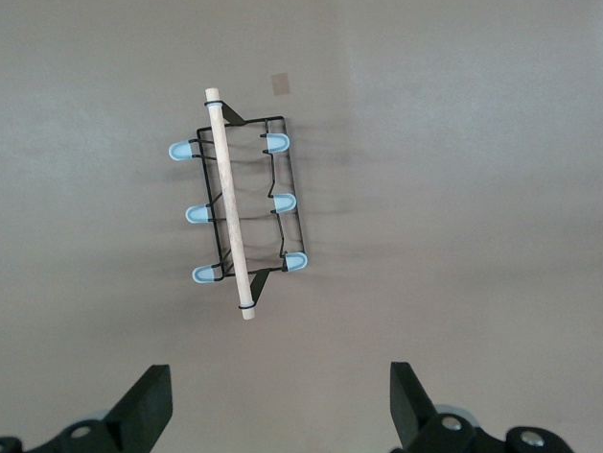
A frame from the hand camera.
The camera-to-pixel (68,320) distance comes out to 0.603 metres.
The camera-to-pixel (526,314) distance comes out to 0.591 metres.
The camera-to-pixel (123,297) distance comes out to 0.596 metres.
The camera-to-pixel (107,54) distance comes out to 0.543 metres.
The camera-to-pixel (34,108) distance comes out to 0.555 metres.
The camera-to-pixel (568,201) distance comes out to 0.565 metres.
